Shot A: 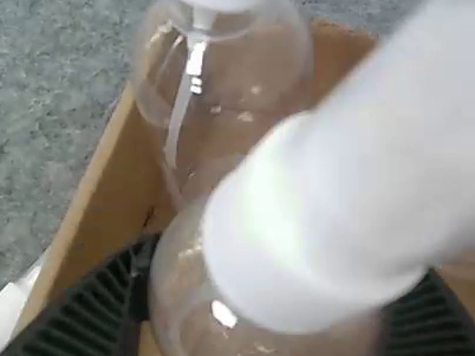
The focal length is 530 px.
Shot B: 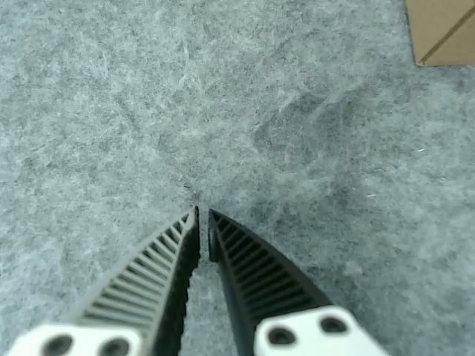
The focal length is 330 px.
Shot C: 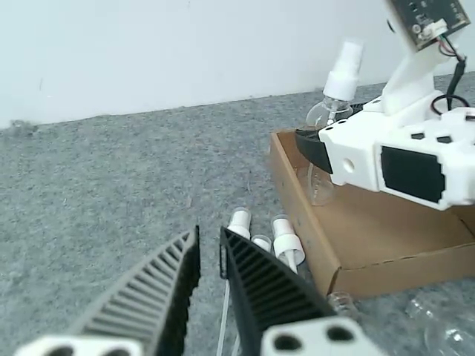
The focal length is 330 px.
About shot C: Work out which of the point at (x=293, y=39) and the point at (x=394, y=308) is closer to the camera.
The point at (x=394, y=308)
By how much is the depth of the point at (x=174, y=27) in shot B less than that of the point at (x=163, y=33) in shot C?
27cm
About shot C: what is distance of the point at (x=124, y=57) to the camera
46cm
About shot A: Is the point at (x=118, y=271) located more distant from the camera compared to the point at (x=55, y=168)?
Nope
